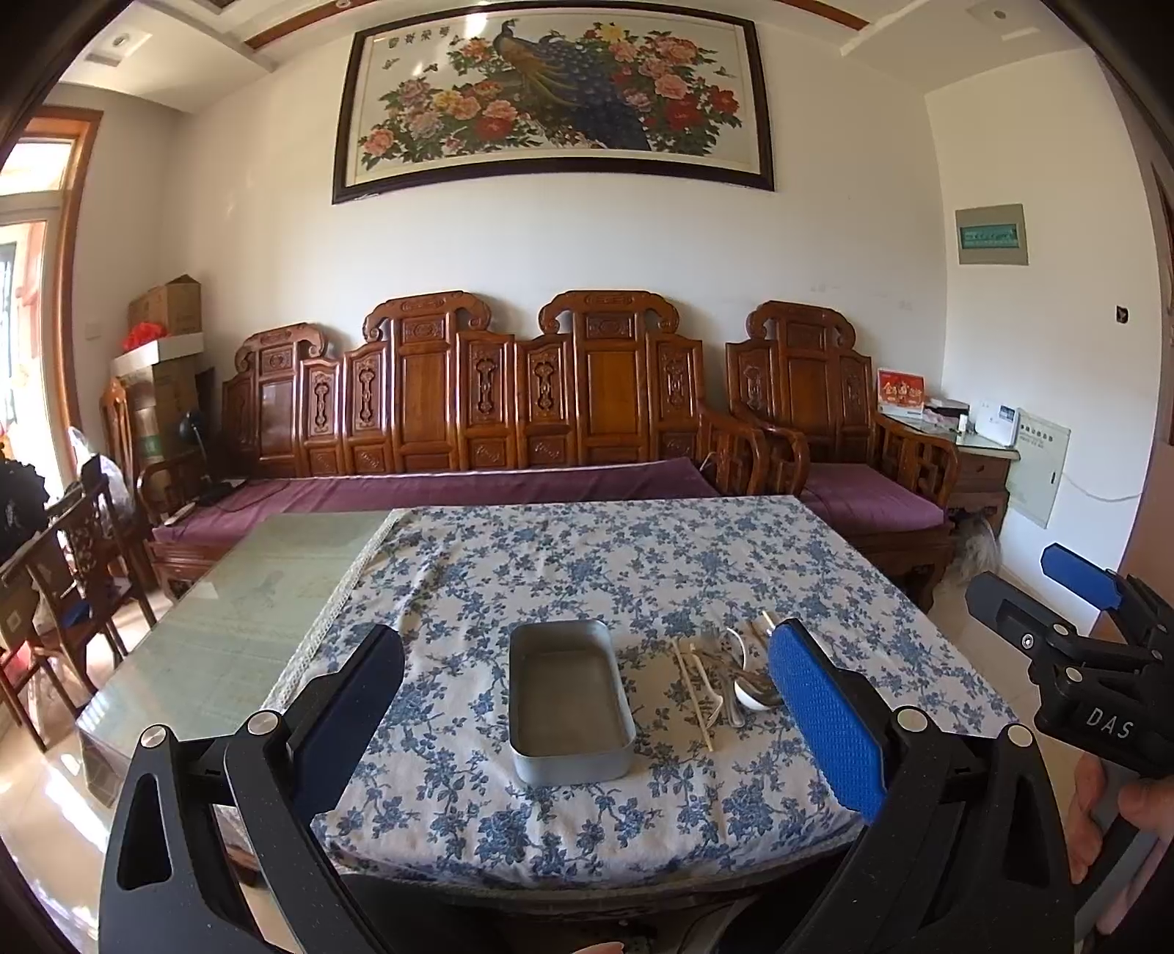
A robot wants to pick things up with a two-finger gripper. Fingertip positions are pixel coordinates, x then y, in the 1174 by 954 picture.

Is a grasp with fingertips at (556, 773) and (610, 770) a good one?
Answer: No

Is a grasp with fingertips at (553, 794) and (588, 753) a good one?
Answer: Yes

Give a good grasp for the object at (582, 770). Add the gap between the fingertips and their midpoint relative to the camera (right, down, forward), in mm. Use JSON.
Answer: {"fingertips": [[577, 751], [590, 793]], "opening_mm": 52, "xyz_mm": [-3, 262, 378]}

